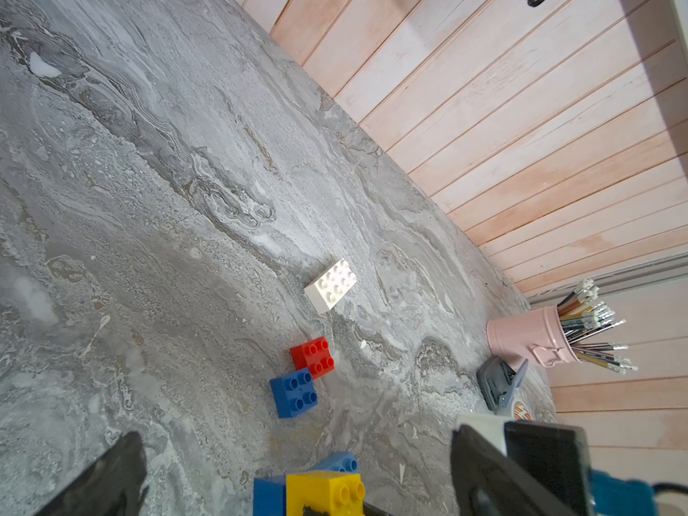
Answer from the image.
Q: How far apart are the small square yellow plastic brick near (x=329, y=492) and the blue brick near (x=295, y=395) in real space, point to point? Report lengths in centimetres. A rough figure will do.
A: The straight-line distance between the small square yellow plastic brick near (x=329, y=492) and the blue brick near (x=295, y=395) is 9 centimetres.
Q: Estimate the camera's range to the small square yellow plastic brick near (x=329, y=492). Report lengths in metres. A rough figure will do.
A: Relative to the camera, the small square yellow plastic brick near (x=329, y=492) sits at a depth of 0.18 metres.
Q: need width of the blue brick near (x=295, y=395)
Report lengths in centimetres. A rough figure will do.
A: The blue brick near (x=295, y=395) measures 3 centimetres across.
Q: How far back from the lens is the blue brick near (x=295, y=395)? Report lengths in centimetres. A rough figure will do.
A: Looking through the camera, the blue brick near (x=295, y=395) is about 26 centimetres away.
